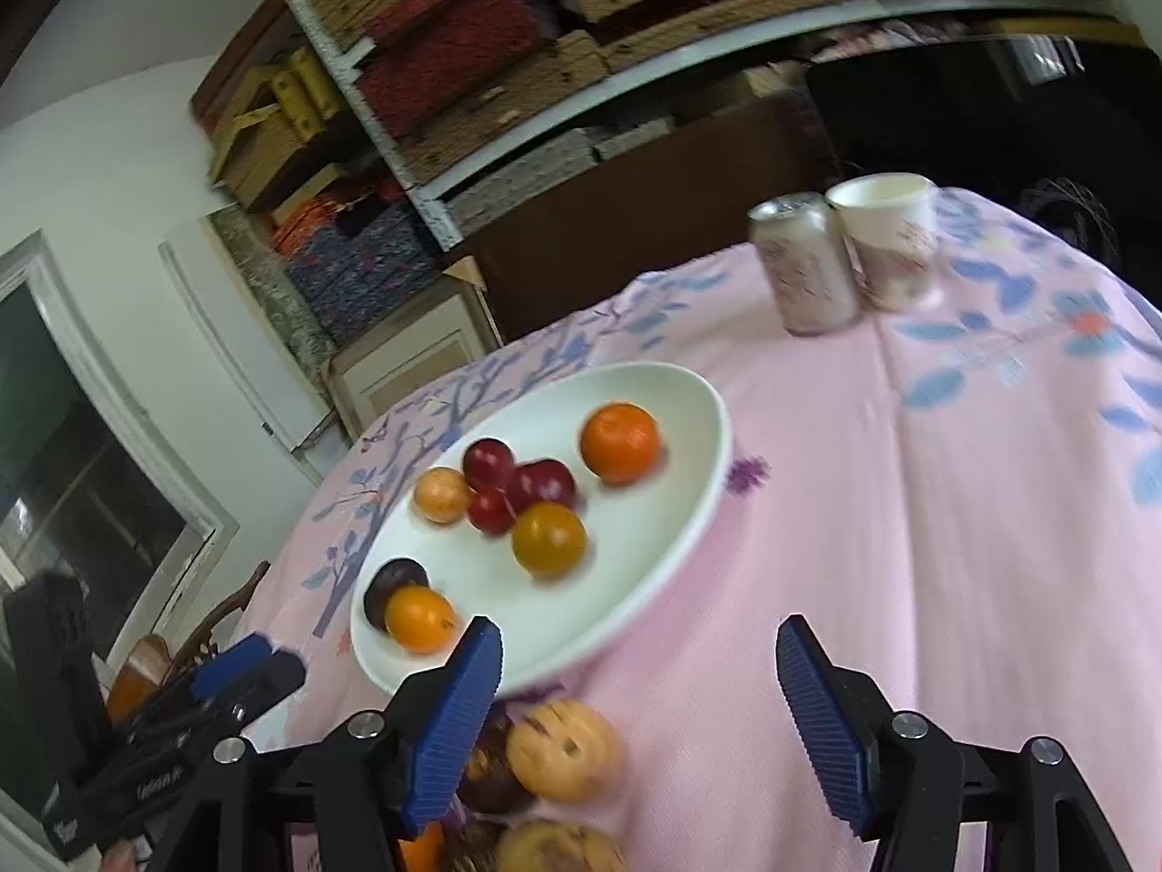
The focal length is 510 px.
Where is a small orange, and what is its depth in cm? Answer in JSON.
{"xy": [621, 436], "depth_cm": 27.1}
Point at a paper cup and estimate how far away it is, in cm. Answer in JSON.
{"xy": [887, 212], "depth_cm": 24.7}
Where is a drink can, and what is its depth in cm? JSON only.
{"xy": [795, 234], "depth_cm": 28.3}
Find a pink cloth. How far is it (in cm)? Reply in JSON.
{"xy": [1016, 503], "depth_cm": 16.3}
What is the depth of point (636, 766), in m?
0.174
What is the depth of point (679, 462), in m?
0.278
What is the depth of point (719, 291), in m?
0.446
